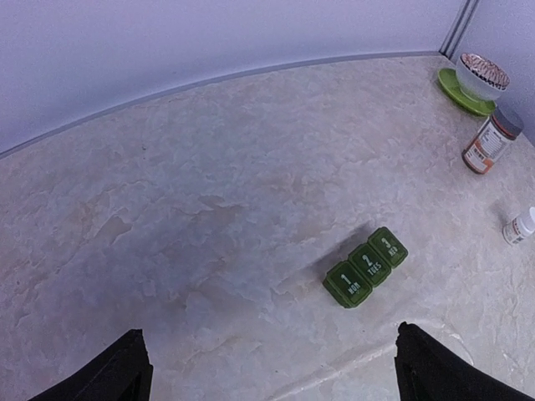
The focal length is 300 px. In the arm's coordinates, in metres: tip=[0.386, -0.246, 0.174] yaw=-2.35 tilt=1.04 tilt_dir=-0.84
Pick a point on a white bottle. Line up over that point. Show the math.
White bottle: pixel (521, 227)
Going straight down, the gripper lands at: (253, 363)
Offset right in the image: about 0.350 m
Offset up in the image: about 0.118 m
Image right, in the arm's axes = (cos(yaw), sin(yaw)) = (cos(-2.35), sin(-2.35)) = (-0.703, -0.711)
Image up, in the arm's axes = (-sin(yaw), cos(yaw)) = (0.711, -0.703)
Move = offset right * image right + offset up * image up = 0.350 * (-0.703, -0.711) + 0.118 * (0.711, -0.703) = (-0.162, -0.332) m
Goal = tip + move = (0.386, -0.246) + (-0.162, -0.332) = (0.224, -0.578) m
Length of the move = sqrt((-0.162)^2 + (-0.332)^2) = 0.369 m
Lined up before moving (within 0.02 m)? 0.369 >= 0.02, so no
